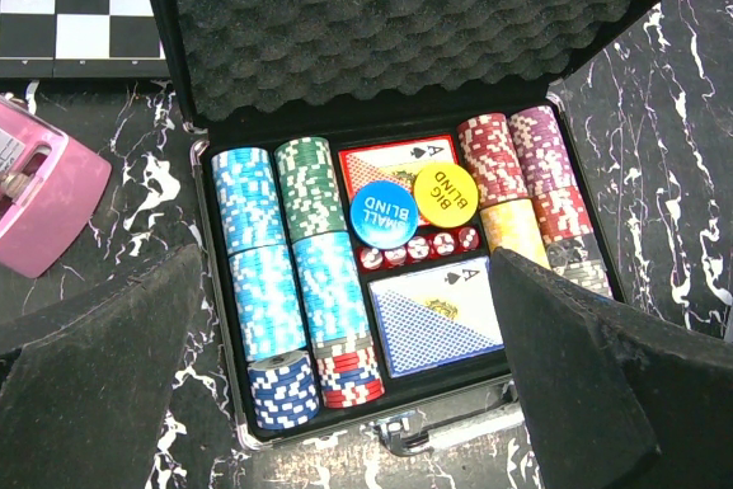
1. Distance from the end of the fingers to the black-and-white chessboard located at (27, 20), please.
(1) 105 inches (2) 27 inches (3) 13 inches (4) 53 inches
3
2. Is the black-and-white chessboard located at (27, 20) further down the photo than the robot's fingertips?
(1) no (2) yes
1
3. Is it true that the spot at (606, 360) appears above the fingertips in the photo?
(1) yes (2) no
2
